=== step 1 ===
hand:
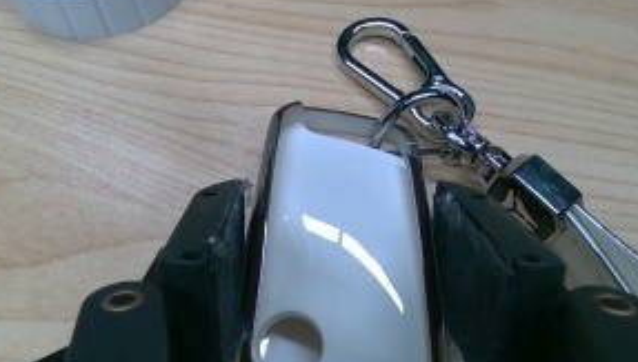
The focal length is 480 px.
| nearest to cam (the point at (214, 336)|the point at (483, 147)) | The point at (214, 336) |
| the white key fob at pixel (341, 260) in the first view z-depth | 3.4 in |
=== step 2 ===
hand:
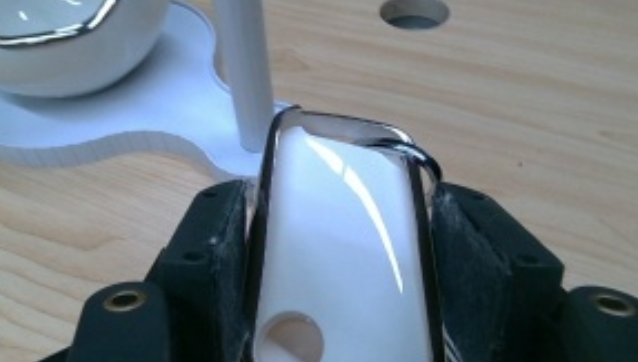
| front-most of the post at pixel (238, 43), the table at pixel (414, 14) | The post |
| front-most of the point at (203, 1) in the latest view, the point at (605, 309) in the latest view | The point at (605, 309) in the latest view |
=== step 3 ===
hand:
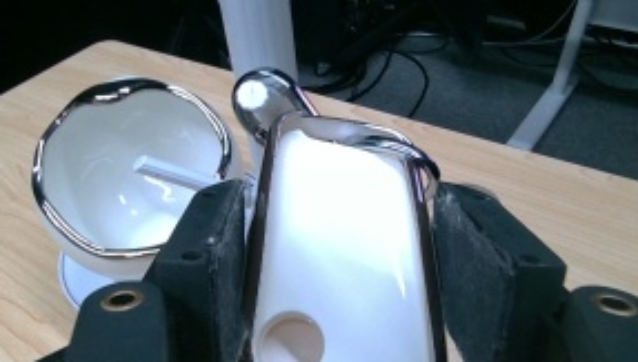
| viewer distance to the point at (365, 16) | 68.3 in |
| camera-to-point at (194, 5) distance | 58.6 in |
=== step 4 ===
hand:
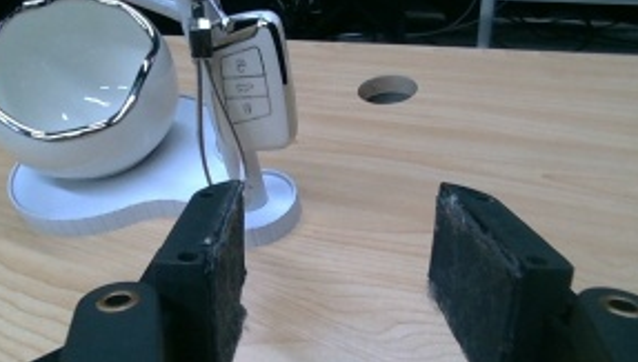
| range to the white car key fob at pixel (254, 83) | 8.8 in |
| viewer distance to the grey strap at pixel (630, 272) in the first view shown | 3.9 in |
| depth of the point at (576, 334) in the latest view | 2.7 in |
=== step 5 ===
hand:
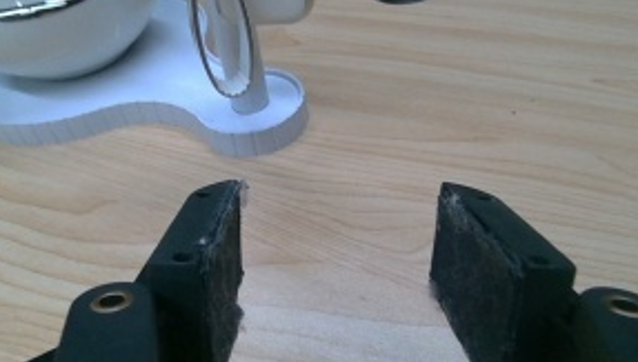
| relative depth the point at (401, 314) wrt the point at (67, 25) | -2.7 in |
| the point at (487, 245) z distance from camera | 3.3 in |
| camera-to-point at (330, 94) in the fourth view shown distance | 16.6 in |
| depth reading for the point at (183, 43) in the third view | 60.4 in |
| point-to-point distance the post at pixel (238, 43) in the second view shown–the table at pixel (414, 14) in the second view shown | 9.1 in |
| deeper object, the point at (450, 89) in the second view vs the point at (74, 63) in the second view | The point at (450, 89) in the second view |
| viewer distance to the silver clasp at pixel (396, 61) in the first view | 5.6 in |
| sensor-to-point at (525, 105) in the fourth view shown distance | 14.5 in |
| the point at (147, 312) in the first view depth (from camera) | 2.4 in |
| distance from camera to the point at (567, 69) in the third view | 58.7 in |
